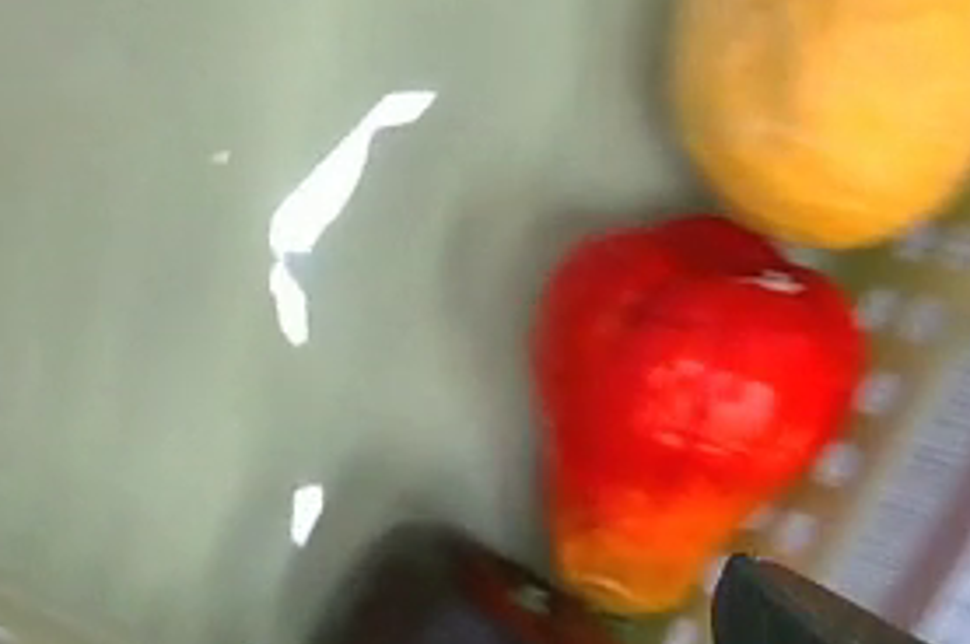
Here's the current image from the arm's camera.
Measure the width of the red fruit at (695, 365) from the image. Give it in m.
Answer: 0.06 m
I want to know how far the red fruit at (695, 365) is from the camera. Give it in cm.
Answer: 23 cm
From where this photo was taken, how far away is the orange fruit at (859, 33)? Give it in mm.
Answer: 214 mm
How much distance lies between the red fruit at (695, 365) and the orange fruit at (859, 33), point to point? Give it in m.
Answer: 0.06 m
